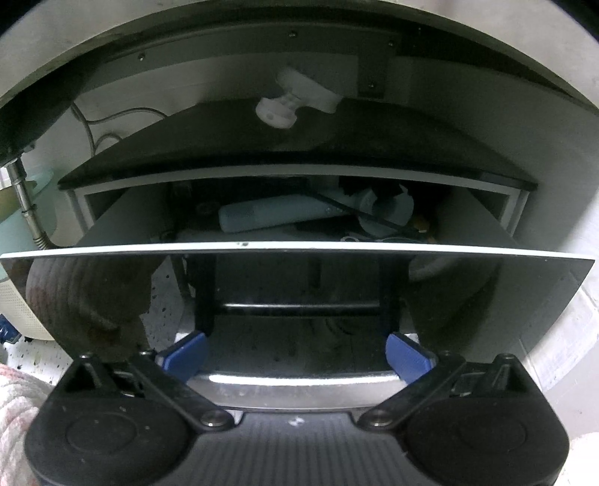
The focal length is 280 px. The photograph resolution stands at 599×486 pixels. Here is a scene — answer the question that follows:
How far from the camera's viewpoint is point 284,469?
0.043 metres

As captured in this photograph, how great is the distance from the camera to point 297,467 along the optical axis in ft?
0.143

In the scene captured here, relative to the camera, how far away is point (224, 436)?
5.2 centimetres

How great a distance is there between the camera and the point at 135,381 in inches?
3.11

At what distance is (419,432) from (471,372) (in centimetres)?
4.7

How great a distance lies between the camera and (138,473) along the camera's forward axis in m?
0.036

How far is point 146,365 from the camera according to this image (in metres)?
0.081

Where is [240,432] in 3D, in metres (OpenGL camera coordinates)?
(-0.013, -0.036, -0.054)

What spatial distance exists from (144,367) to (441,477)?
8.9cm

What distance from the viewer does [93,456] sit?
3.5 centimetres

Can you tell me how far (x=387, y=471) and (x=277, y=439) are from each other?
0.024 metres

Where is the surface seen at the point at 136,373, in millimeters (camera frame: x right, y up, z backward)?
(-53, -33, -77)

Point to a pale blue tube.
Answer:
[270,219]

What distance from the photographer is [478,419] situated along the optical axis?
0.051 metres
